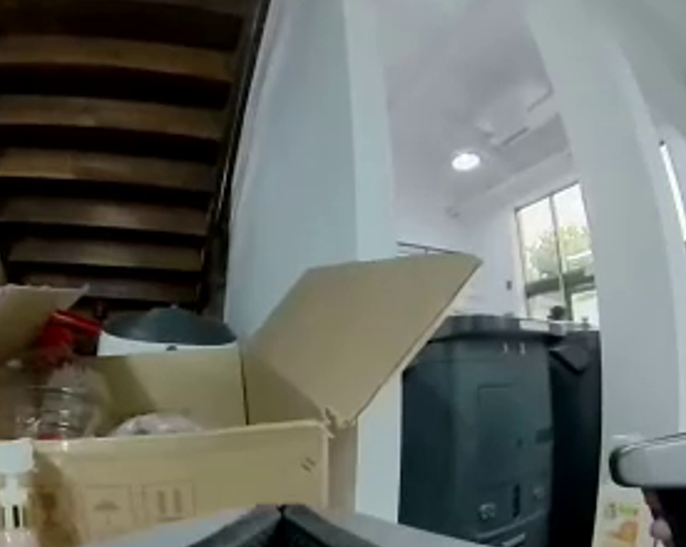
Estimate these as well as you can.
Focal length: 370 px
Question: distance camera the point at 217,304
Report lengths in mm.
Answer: roughly 2381mm

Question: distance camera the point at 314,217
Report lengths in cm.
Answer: roughly 97.6cm

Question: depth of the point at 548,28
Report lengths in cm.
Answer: roughly 132.1cm

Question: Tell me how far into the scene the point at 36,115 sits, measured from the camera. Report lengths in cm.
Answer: roughly 130.2cm

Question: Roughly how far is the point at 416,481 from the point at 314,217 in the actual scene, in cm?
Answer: roughly 72.1cm

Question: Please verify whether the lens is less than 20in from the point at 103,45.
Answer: no

